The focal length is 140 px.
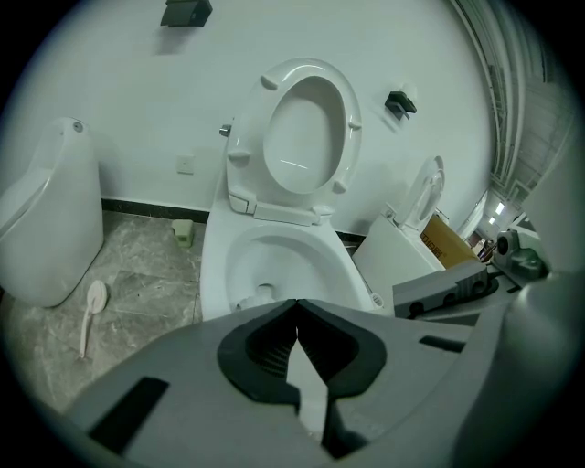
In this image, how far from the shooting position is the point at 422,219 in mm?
769

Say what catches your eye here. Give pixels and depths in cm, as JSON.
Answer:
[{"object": "seat", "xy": [307, 135], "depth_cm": 34.2}]

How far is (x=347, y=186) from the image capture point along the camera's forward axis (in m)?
0.40

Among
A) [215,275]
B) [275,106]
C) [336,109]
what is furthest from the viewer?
[336,109]

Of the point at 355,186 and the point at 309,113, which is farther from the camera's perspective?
the point at 355,186

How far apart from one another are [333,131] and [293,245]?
372mm

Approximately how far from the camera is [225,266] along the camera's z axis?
0.22 m

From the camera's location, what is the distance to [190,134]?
46.0cm

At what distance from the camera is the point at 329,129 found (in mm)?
345

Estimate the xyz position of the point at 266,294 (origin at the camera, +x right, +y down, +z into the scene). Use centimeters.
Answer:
(-10.3, 23.6, 48.6)

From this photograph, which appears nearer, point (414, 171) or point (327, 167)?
point (327, 167)

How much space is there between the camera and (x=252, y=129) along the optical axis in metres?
0.25

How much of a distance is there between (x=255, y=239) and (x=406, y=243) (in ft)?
2.71

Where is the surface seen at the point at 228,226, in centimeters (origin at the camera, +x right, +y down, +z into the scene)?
(-15.0, -1.3, 29.6)

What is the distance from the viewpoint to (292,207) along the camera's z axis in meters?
0.39

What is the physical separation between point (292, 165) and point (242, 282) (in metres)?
0.37

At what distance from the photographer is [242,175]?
304 millimetres

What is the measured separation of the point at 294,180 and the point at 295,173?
2.1cm
